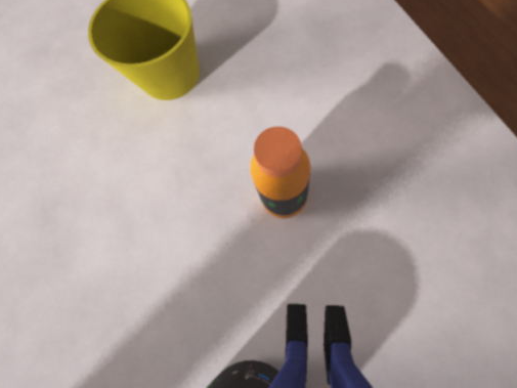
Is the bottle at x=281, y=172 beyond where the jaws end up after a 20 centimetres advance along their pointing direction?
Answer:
No
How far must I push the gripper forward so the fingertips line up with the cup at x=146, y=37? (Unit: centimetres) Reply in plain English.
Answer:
The approach-axis offset between the TCP and the cup at x=146, y=37 is 26.5 centimetres.
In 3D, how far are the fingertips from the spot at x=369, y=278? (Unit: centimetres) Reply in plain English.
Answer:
Straight-line range from the fingertips to the spot at x=369, y=278: 18.8 centimetres.
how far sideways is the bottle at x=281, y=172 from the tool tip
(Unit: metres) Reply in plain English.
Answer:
Laterally, the bottle at x=281, y=172 lies away from the gripper tips by 0.016 metres left.
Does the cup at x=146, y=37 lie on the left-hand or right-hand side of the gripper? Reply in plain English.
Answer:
To line up with the cup at x=146, y=37, the gripper must shift left.
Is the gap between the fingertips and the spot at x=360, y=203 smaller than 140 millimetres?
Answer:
No
